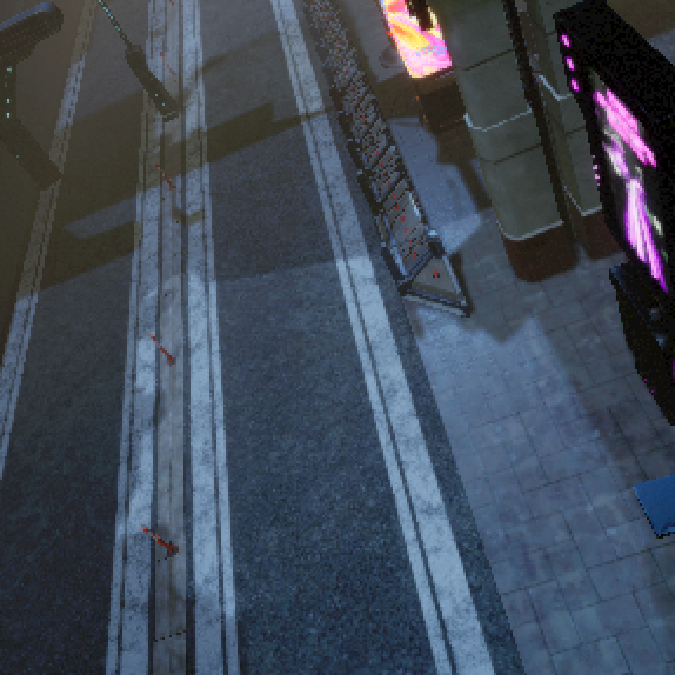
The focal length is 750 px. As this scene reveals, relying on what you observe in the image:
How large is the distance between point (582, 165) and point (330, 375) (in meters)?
5.74

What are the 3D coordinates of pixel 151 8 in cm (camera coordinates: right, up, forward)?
(-759, 1348, 2848)

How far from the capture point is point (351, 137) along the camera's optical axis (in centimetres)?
1741

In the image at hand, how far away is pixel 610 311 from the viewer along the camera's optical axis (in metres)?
12.9

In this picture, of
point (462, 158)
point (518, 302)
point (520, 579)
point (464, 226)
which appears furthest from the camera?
point (462, 158)

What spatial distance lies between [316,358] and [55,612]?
20.3 ft

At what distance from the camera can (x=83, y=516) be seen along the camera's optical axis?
1437 centimetres

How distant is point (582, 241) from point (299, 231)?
618 cm

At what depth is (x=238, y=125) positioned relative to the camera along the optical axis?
20597 mm

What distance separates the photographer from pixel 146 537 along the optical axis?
13.6 meters

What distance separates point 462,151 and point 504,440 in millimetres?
7128

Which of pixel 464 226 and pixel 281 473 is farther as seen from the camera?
pixel 464 226

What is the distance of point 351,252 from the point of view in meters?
15.9

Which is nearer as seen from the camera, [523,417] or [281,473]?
[523,417]

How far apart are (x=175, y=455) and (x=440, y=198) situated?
7.47 metres

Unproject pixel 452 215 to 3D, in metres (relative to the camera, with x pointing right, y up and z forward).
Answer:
(2.35, 2.62, 15.50)

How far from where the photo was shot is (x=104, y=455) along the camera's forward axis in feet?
49.4

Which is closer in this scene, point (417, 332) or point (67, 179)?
point (417, 332)

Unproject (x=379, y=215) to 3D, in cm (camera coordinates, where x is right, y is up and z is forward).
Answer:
(90, 275, 1623)

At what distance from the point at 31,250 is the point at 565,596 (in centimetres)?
1624

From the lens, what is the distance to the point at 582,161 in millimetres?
11820

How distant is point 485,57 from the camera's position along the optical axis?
10.2 metres

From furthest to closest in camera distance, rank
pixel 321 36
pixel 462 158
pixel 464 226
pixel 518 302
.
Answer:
pixel 321 36, pixel 462 158, pixel 464 226, pixel 518 302
